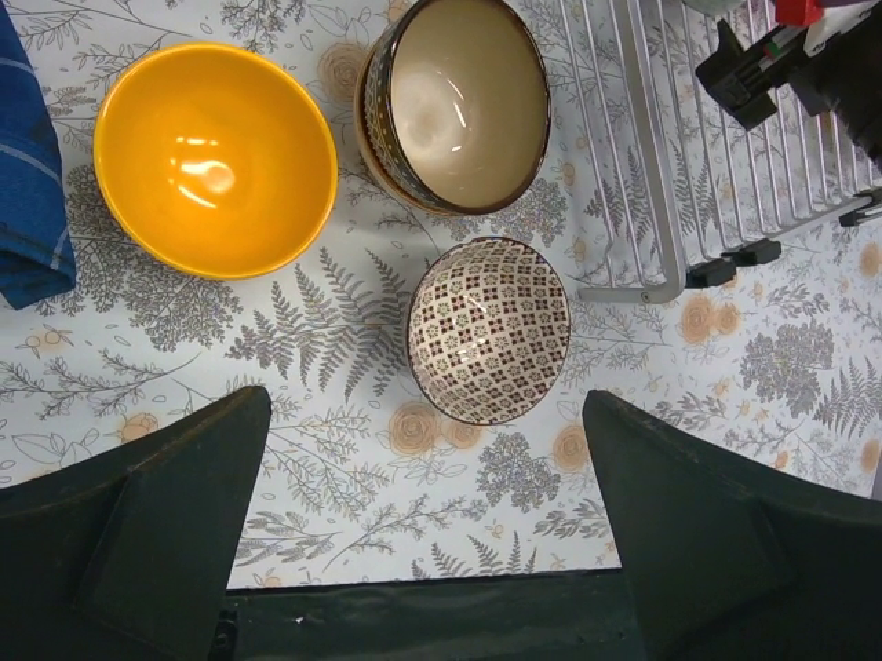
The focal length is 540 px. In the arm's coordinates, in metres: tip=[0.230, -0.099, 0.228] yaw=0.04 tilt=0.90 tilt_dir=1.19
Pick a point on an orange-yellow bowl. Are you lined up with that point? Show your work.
Orange-yellow bowl: pixel (215, 157)
Going straight down, the gripper lands at: (275, 339)
Error right in the image ≈ -0.035 m
Error up in the image ≈ 0.101 m
Image right, in the arm's axes = (cos(yaw), sin(yaw)) = (cos(0.04), sin(0.04)) = (0.999, 0.040)
Image up, in the arm's axes = (-sin(yaw), cos(yaw)) = (-0.040, 0.999)
Move = error right × image right + error up × image up = -0.035 × (0.999, 0.040) + 0.101 × (-0.040, 0.999) = (-0.039, 0.099) m
Goal = tip + move = (0.230, -0.099) + (-0.039, 0.099) = (0.191, 0.000) m
Length of the move = √((-0.039)² + 0.099²) = 0.106 m
Lined up (within 0.02 m)? 0.106 ≥ 0.02, so no
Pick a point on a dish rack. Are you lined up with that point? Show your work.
Dish rack: pixel (686, 198)
Going straight down, the gripper lands at: (275, 339)
Error right in the image ≈ 0.351 m
Error up in the image ≈ 0.113 m
Image right, in the arm's axes = (cos(yaw), sin(yaw)) = (cos(0.04), sin(0.04)) = (0.999, 0.040)
Image up, in the arm's axes = (-sin(yaw), cos(yaw)) = (-0.040, 0.999)
Move = error right × image right + error up × image up = 0.351 × (0.999, 0.040) + 0.113 × (-0.040, 0.999) = (0.346, 0.127) m
Goal = tip + move = (0.230, -0.099) + (0.346, 0.127) = (0.576, 0.028) m
Length of the move = √(0.346² + 0.127²) = 0.369 m
Lined up (within 0.02 m)? 0.369 ≥ 0.02, so no
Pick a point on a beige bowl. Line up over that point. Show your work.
Beige bowl: pixel (458, 99)
Going straight down, the gripper lands at: (275, 339)
Error right in the image ≈ 0.097 m
Error up in the image ≈ 0.143 m
Image right, in the arm's axes = (cos(yaw), sin(yaw)) = (cos(0.04), sin(0.04)) = (0.999, 0.040)
Image up, in the arm's axes = (-sin(yaw), cos(yaw)) = (-0.040, 0.999)
Move = error right × image right + error up × image up = 0.097 × (0.999, 0.040) + 0.143 × (-0.040, 0.999) = (0.091, 0.147) m
Goal = tip + move = (0.230, -0.099) + (0.091, 0.147) = (0.321, 0.048) m
Length of the move = √(0.091² + 0.147²) = 0.173 m
Lined up before the move (within 0.02 m)? 0.173 ≥ 0.02, so no
